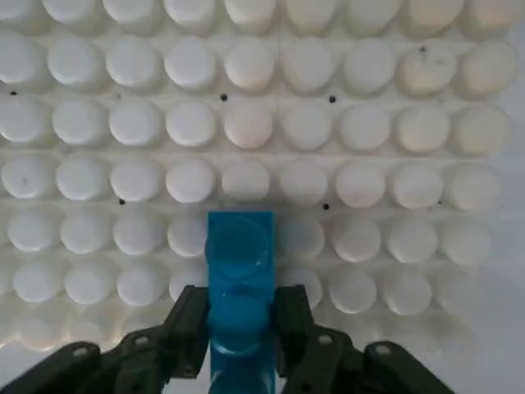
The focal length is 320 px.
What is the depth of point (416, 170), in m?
0.172
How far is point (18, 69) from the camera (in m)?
0.170
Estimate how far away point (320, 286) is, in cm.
18.8
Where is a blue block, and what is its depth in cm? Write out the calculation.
Location: (239, 254)
Edge pixels: (208, 302), (272, 302)
Size in pixels = 272 - 208 = 64 px
True size: about 2.6 cm
Depth = focal length * true size / size in pixels = 320 * 2.6 / 64 = 13.0 cm
